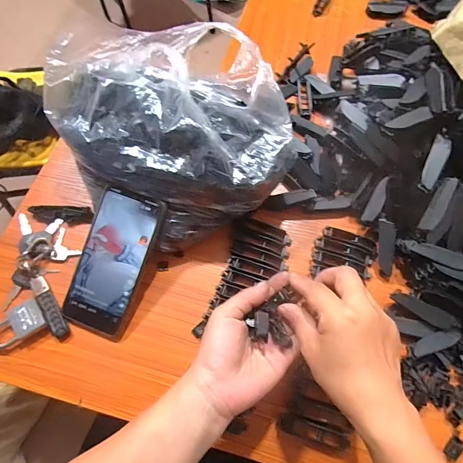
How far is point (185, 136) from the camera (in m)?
0.36
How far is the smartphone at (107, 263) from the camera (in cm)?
39.0
